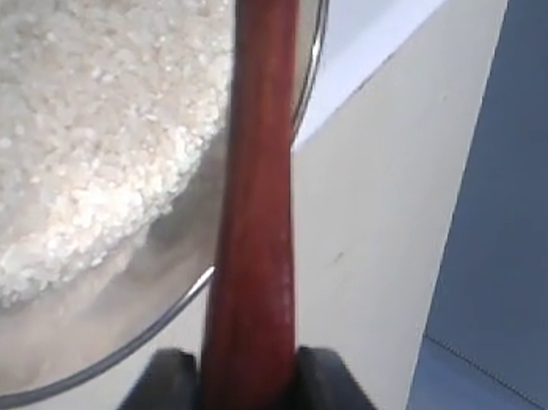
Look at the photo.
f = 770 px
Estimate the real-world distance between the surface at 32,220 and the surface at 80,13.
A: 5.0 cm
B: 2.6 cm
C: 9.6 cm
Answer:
A
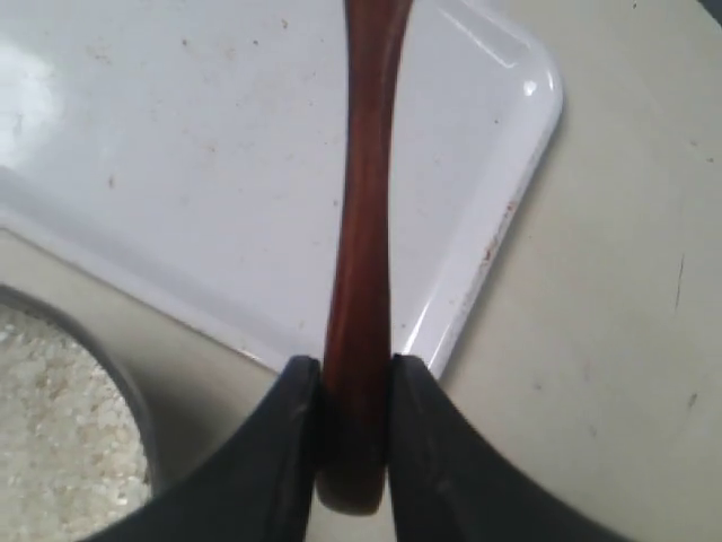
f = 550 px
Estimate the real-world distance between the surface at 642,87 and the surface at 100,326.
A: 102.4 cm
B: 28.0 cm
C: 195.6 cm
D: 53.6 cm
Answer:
B
